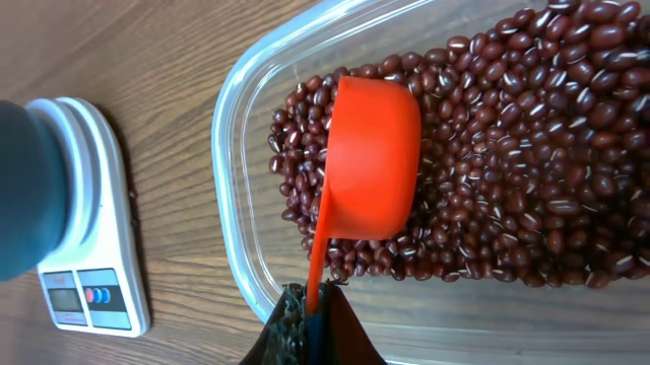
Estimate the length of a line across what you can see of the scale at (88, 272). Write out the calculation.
True span ≈ 21.1 cm
Edges: (60, 98), (100, 332)
Span in the image = √((100 - 60)² + (332 - 98)²) = 237 px
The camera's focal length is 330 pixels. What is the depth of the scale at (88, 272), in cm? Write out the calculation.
Distance from the camera = focal length · true span / span in the image = 330 · 21.1 / 237 = 29.4 cm
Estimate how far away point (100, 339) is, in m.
0.327
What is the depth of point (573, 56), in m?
0.100
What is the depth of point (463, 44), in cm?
11.8
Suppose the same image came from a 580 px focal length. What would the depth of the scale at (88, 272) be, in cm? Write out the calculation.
Distance from the camera = focal length · true span / span in the image = 580 · 21.1 / 237 = 51.6 cm
